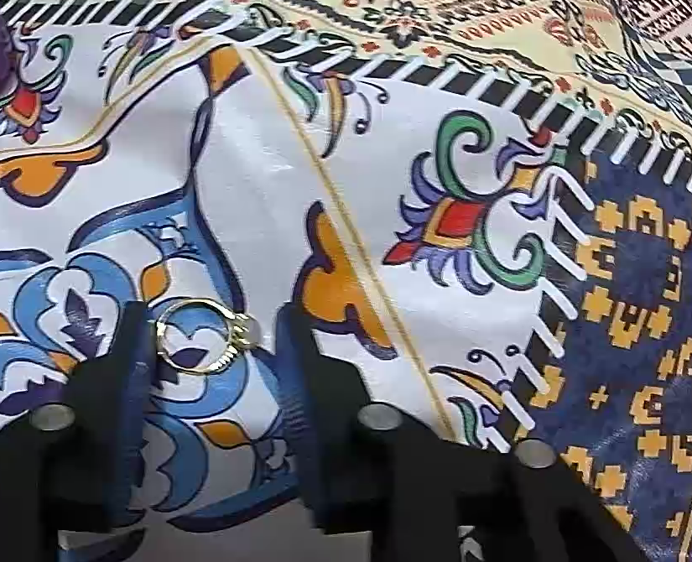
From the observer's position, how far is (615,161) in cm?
13.2

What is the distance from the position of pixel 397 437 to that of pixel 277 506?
4.2 cm

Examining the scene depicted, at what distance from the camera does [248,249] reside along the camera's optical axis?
0.409ft

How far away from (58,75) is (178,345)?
0.093m

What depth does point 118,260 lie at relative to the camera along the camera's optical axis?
12.0 centimetres

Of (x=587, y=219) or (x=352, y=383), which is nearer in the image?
(x=352, y=383)

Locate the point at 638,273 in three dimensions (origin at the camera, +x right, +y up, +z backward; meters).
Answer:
(0.083, -0.002, -0.128)

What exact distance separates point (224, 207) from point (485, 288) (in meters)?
0.068

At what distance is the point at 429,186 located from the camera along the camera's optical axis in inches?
4.99

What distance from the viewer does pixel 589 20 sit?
0.583 feet

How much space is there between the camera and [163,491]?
10.1 centimetres

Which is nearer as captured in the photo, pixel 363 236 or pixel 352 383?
pixel 352 383

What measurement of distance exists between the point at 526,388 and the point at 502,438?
1.4cm

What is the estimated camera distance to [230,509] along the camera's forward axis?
0.341 ft

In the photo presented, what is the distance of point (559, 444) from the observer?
0.426 feet

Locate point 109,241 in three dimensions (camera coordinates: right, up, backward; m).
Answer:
(-0.059, 0.009, -0.120)

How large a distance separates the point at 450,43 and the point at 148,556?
14.9 cm

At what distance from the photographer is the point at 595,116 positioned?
0.436 ft

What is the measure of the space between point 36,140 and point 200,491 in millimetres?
110

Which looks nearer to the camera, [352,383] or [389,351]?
[352,383]

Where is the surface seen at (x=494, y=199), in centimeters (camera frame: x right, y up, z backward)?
(3.9, 1.9, -13.0)
